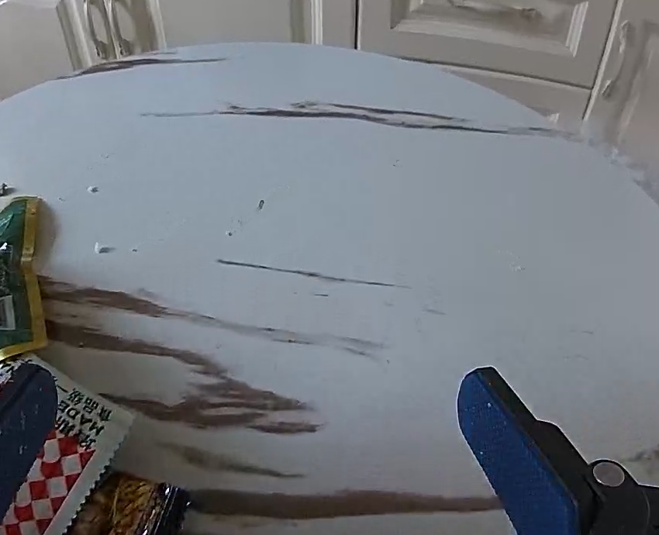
For this photo, is the red-checked packet at (74, 503) or the table at (415, 216) closer to the camera?
the red-checked packet
How far are the table at (415, 216) and the point at (472, 151) from each other?
6.6 centimetres
For this image, is the point at (215, 382) less than 7 centimetres away from the camera? Return a boolean.
false
Estimate, in the real 3D scene, the distance from the red-checked packet at (74, 503) to the point at (322, 468).
7.9 centimetres
What's the camera depth reading for the point at (322, 468)?
14.5 centimetres
How far from the camera would you say the point at (522, 78) is?
66.6 centimetres
hey which is further back, the point at (223, 245) or the point at (246, 157)
the point at (246, 157)
If you measured straight from the point at (215, 382) to the point at (246, 157) with a ruler, what would you get?
12.5 centimetres
